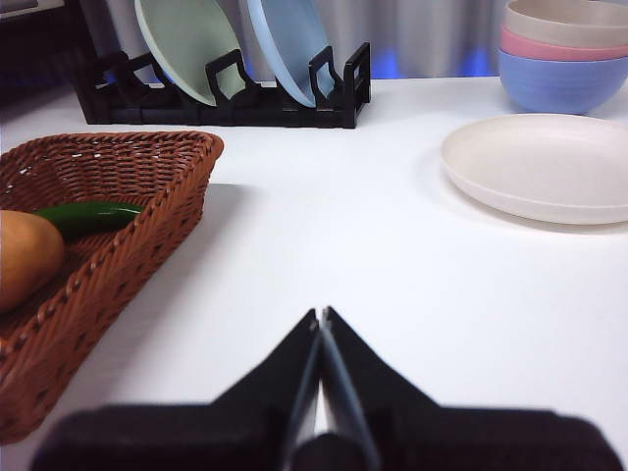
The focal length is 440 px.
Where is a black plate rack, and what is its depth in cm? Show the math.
Pixel: (114, 97)
Endpoints: (222, 57), (224, 124)
Span in pixels = sqrt((224 - 222)**2 + (124 - 57)**2) = 67 px
Real span ~ 9.1 cm
Depth = focal length * real span / span in pixels = 440 * 9.1 / 67 = 59.8 cm
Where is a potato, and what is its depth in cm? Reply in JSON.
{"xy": [31, 242], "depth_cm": 27.0}
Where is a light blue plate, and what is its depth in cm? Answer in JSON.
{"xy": [288, 28], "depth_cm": 57.8}
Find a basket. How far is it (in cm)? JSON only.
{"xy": [155, 171], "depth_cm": 39.8}
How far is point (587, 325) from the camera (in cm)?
25.7
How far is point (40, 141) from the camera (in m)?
0.40
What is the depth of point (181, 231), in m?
0.35
